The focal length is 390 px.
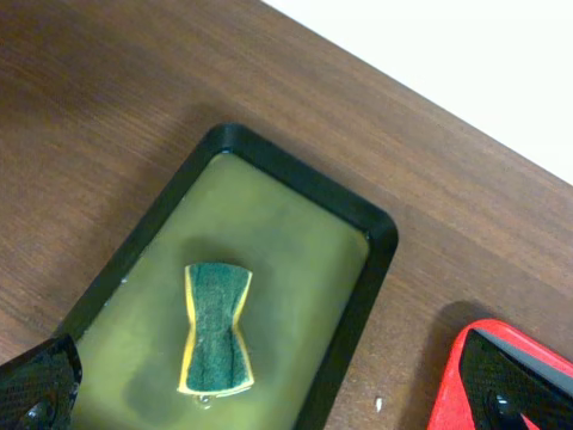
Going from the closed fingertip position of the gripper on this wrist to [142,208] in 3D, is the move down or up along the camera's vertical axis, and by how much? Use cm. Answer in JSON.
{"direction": "up", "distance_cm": 4.0}

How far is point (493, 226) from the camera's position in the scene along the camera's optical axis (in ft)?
1.403

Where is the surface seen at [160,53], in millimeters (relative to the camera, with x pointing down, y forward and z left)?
(-169, 400, 132)

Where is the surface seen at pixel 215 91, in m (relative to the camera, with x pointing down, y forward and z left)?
(-0.128, 0.400, 0.074)

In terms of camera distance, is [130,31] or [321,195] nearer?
[321,195]

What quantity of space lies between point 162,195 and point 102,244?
67mm

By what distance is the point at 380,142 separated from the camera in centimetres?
43.0

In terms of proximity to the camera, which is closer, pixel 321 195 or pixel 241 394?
pixel 241 394

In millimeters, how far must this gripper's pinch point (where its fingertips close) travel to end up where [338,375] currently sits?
215

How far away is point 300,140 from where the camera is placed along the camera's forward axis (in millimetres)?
404

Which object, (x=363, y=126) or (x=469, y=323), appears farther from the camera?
(x=363, y=126)

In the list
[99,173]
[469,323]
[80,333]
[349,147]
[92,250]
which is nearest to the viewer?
[80,333]

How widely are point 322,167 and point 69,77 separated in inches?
10.29

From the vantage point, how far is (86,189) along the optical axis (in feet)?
1.072

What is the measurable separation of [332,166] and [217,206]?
128 mm

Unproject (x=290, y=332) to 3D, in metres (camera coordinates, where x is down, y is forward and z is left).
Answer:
(0.098, 0.324, -0.003)

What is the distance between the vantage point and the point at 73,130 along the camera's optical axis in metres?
0.344

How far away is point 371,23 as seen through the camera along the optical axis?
427 mm

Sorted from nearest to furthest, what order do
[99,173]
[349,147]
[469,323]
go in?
[99,173] < [469,323] < [349,147]

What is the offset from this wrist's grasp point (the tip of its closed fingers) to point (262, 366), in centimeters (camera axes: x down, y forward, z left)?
(8.6, 21.3, 1.5)

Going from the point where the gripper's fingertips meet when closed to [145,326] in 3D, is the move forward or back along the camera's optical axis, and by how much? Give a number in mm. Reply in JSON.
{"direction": "forward", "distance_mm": 200}

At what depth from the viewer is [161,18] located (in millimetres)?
417

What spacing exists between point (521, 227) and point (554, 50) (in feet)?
0.595

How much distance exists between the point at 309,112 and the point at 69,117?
9.30 inches

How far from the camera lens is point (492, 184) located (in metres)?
0.450

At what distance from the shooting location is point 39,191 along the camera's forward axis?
1.035 feet

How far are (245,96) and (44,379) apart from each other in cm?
36.4
